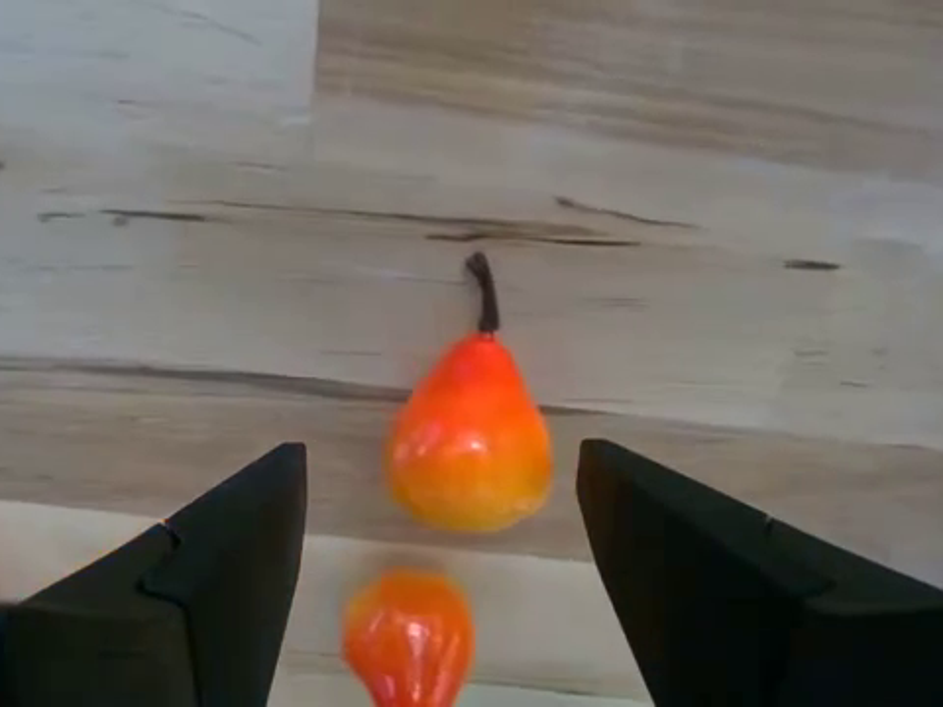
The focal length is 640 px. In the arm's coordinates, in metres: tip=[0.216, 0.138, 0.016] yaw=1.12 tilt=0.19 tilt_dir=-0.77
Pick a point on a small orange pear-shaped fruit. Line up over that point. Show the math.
Small orange pear-shaped fruit: at (470, 436)
Spot straight below the gripper: (455, 460)
Offset right in the picture ≈ 0.002 m
Offset up in the picture ≈ 0.003 m
Picture right, in the arm's axes = (cos(yaw), sin(yaw)) = (cos(1.12), sin(1.12)) = (0.436, 0.900)
Picture up, in the arm's axes = (-sin(yaw), cos(yaw)) = (-0.900, 0.436)
Move = offset right × picture right + offset up × picture up = 0.002 × (0.436, 0.900) + 0.003 × (-0.900, 0.436) = (-0.002, 0.003) m
New position = tip + move = (0.216, 0.138) + (-0.002, 0.003) = (0.214, 0.141) m
Distance to move = √((-0.002)² + 0.003²) = 0.004 m
Lined up before moving (within 0.02 m)? 0.004 < 0.02, so yes
